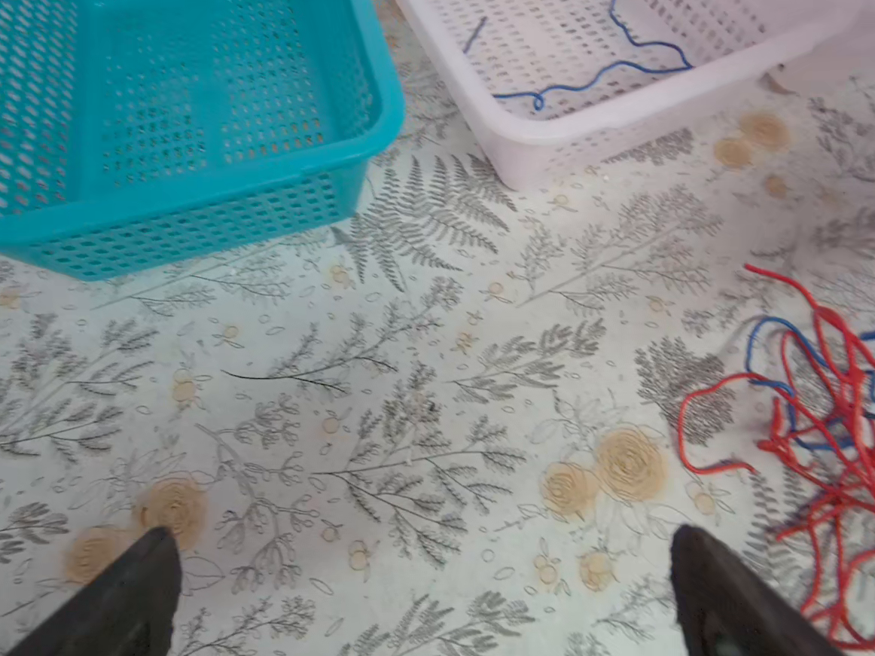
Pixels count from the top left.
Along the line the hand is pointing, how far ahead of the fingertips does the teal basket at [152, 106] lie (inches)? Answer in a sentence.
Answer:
In the pointing direction, the distance still to close between the jaws and the teal basket at [152, 106] is 14.4in.
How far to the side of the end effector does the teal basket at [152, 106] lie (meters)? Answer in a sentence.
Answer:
The horizontal offset in the image from the tool tip to the teal basket at [152, 106] is 0.222m left.
